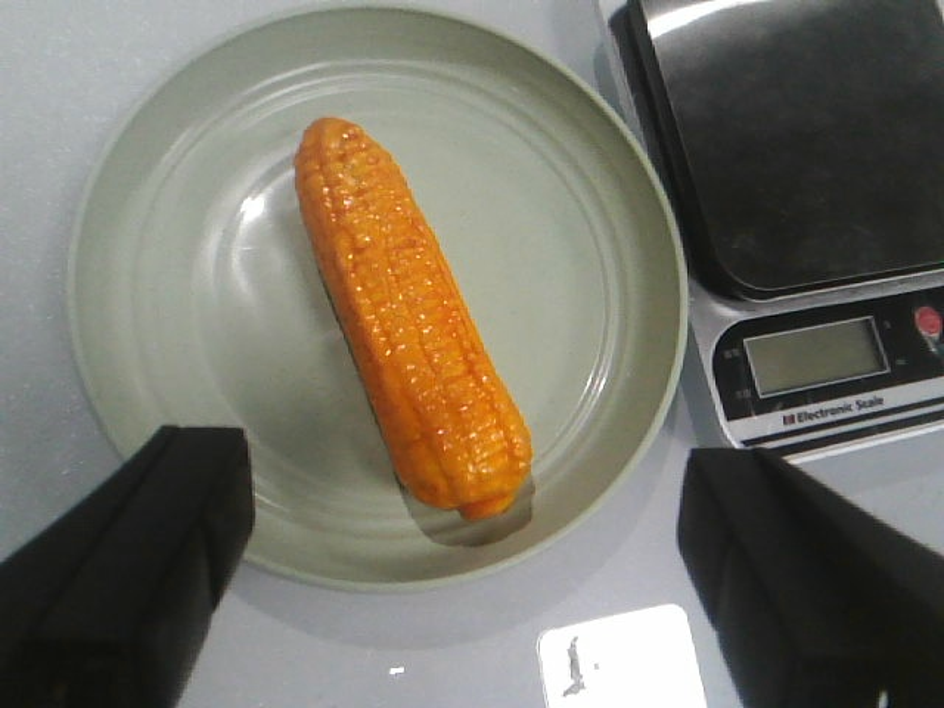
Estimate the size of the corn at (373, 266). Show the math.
Actual size ~ 13.4 cm
Edge pixels: (307, 129), (493, 516)
Size in pixels = sqrt((493 - 307)**2 + (516 - 129)**2) = 429 px
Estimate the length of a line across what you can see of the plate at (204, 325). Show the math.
Actual size ~ 19.3 cm
Edge pixels: (147, 98), (613, 484)
Size in pixels = sqrt((613 - 147)**2 + (484 - 98)**2) = 605 px
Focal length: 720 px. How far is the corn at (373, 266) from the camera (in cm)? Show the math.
Depth = focal length * actual size / size in pixels = 720 * 13.4 / 429 = 22.5 cm
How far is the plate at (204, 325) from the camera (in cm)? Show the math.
Depth = focal length * actual size / size in pixels = 720 * 19.3 / 605 = 23.0 cm
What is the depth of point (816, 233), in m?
0.258
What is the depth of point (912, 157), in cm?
27.6
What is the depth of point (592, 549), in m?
0.251
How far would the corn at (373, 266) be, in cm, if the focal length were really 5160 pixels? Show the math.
Depth = focal length * actual size / size in pixels = 5160 * 13.4 / 429 = 161.2 cm
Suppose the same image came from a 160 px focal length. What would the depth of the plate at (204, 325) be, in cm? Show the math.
Depth = focal length * actual size / size in pixels = 160 * 19.3 / 605 = 5.1 cm
